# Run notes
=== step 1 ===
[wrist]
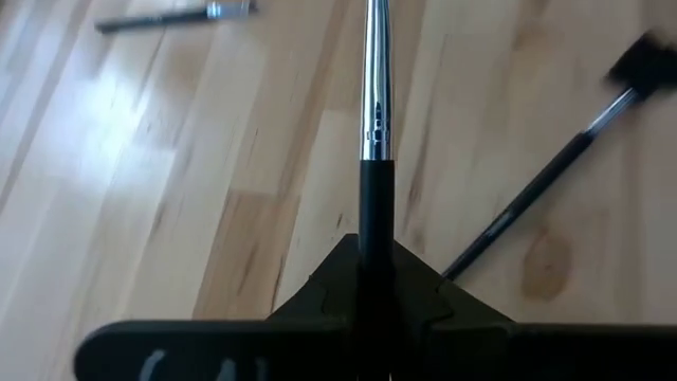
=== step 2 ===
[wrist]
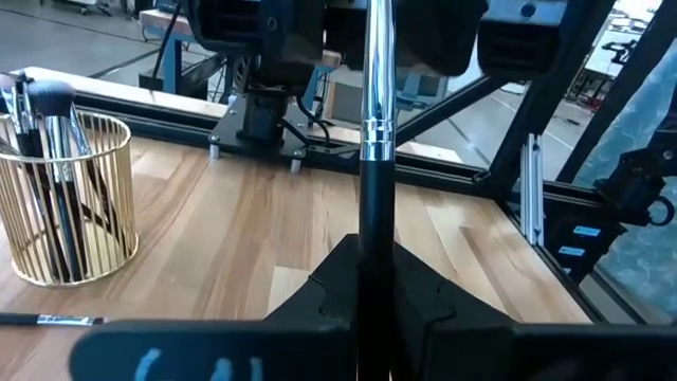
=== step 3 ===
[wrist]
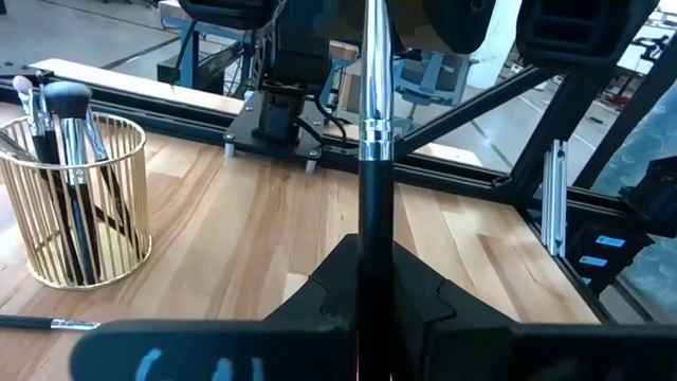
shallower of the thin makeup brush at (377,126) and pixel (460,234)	The thin makeup brush at (377,126).
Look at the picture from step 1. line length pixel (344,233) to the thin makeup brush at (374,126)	8.7 centimetres.
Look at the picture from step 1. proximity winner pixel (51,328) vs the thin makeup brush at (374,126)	The thin makeup brush at (374,126).
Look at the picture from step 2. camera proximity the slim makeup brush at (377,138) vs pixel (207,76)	The slim makeup brush at (377,138).
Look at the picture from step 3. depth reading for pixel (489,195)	50.5 centimetres.
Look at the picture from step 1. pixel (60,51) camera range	26.8 centimetres.
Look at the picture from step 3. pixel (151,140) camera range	43.4 centimetres.
